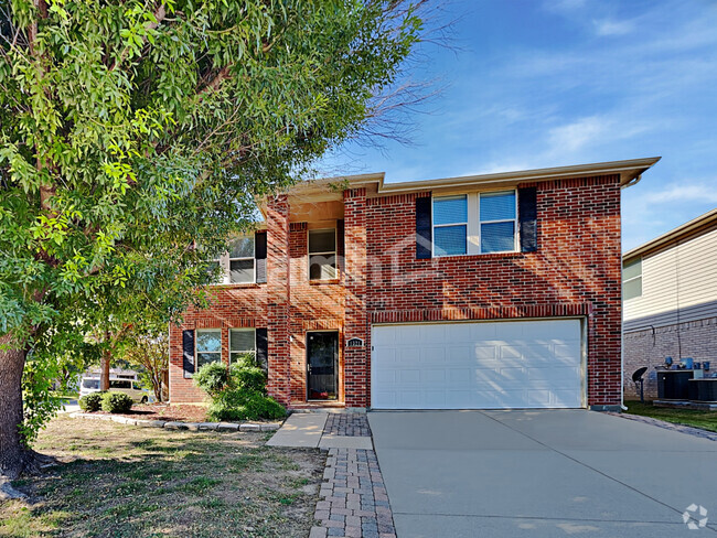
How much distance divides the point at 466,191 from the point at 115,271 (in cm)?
788

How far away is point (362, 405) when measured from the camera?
366 inches

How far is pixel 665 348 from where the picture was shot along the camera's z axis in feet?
43.6

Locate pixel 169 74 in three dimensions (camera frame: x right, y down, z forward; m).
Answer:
(-1.56, -1.60, 3.23)

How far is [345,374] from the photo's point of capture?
9367mm

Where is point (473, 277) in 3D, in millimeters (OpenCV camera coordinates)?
(2764, 198, 9414)

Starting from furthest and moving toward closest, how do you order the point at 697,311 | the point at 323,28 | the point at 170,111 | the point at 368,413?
1. the point at 697,311
2. the point at 368,413
3. the point at 323,28
4. the point at 170,111

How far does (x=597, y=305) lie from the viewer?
9.03 m

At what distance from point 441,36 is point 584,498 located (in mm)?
6693

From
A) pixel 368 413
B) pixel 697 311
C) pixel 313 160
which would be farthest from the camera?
pixel 697 311

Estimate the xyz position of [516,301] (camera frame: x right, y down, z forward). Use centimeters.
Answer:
(372, 77, 923)

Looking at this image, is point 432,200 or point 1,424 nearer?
point 1,424

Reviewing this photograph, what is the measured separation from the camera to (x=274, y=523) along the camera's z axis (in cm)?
339

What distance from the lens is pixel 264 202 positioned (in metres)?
8.70

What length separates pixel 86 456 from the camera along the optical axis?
5.61 m

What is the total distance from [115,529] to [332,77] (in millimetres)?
5033

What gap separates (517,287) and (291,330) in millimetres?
6111

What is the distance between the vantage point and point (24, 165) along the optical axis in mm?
2877

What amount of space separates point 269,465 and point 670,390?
39.4ft

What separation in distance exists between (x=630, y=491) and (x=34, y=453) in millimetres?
7087

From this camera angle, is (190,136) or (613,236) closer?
(190,136)

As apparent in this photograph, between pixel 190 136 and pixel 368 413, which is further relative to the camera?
pixel 368 413

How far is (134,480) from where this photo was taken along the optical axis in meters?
4.46
